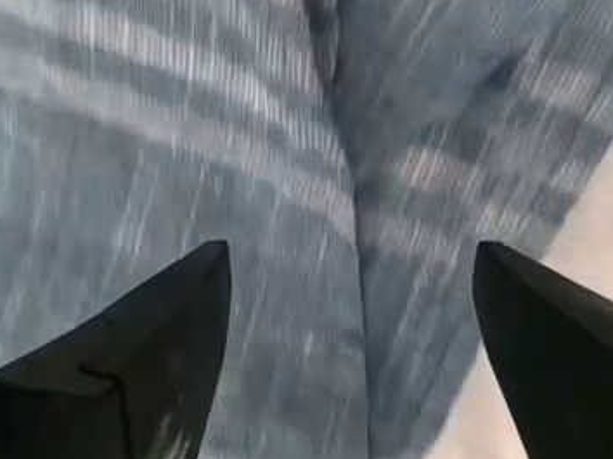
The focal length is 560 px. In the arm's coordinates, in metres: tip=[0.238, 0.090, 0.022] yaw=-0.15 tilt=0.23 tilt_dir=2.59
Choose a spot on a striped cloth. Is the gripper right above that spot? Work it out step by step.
Striped cloth: at (106, 59)
Going straight down, the gripper lands at: (369, 216)
Error right in the picture ≈ -0.068 m
Error up in the picture ≈ 0.037 m
Picture right, in the arm's axes = (cos(yaw), sin(yaw)) = (cos(-0.15), sin(-0.15)) = (0.989, -0.149)
Picture up, in the arm's axes = (-sin(yaw), cos(yaw)) = (0.149, 0.989)
Move = error right × picture right + error up × picture up = -0.068 × (0.989, -0.149) + 0.037 × (0.149, 0.989) = (-0.062, 0.047) m
Target = tip + move = (0.238, 0.090) + (-0.062, 0.047) = (0.176, 0.137) m
Distance to move = √((-0.062)² + 0.047²) = 0.078 m
Lined up (within 0.02 m)? 0.078 ≥ 0.02, so no
